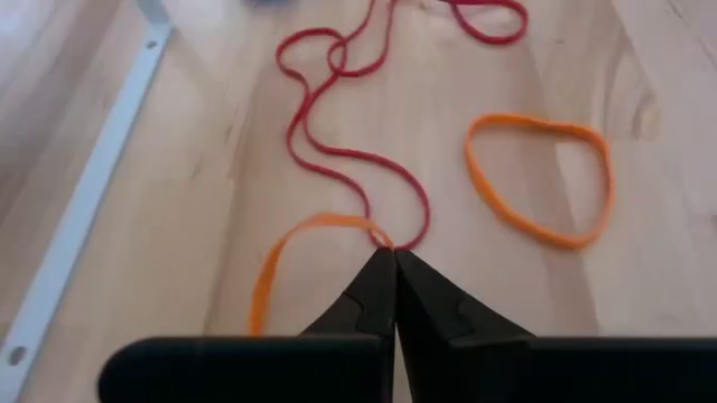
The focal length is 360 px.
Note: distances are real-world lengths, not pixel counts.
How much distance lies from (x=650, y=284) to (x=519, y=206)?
4.9 centimetres

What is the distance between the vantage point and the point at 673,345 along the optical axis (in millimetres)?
35

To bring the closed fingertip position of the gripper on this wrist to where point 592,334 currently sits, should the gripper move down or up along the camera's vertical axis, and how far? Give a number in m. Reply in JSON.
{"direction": "down", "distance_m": 0.023}

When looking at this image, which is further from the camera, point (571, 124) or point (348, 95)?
point (348, 95)

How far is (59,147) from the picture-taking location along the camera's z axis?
0.612 ft

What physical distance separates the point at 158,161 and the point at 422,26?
0.153 m

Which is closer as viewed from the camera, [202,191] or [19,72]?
[202,191]

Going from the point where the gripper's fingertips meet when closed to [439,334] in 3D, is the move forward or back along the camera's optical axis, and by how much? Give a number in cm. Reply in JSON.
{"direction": "back", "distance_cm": 4.9}

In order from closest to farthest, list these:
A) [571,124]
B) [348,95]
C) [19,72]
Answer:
[571,124], [348,95], [19,72]

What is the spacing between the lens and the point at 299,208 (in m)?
0.152

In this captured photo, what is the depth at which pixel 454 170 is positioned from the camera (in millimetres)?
151

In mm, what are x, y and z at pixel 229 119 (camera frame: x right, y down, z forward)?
(-66, -43, 181)

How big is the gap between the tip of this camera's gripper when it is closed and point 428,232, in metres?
0.036

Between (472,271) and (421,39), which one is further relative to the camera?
(421,39)

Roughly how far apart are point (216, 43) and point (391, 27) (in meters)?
0.101

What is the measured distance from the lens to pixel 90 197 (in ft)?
0.550

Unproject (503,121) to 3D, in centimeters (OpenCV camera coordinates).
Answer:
(6.3, -3.7, 15.9)

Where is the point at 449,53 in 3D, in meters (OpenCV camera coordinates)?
(0.045, -0.077, 0.183)

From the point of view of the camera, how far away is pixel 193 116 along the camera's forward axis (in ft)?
0.605

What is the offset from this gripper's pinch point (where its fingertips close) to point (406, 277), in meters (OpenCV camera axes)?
(0.000, -0.002, -0.026)

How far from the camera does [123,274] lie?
5.81 inches

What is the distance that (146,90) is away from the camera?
19.8cm

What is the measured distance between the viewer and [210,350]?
35 millimetres

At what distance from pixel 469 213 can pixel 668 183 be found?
0.076 m

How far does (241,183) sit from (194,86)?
0.241ft

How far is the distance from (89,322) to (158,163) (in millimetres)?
74

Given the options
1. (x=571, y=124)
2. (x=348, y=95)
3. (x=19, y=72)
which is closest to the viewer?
(x=571, y=124)
